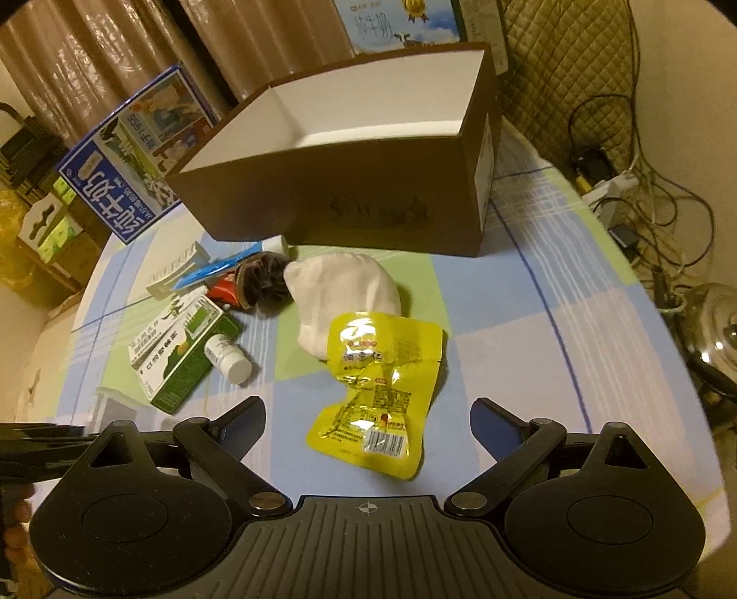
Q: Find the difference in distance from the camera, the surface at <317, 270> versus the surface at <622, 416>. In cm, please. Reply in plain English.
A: From the viewpoint, the surface at <317, 270> is farther than the surface at <622, 416> by approximately 8.2 cm.
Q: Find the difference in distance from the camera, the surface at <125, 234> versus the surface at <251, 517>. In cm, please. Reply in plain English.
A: From the viewpoint, the surface at <125, 234> is farther than the surface at <251, 517> by approximately 48.4 cm.
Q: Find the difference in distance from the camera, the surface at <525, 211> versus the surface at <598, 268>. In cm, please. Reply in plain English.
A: From the viewpoint, the surface at <525, 211> is farther than the surface at <598, 268> by approximately 5.8 cm.
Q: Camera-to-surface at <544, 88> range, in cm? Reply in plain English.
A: In camera coordinates, the surface at <544, 88> has a depth of 55.7 cm.
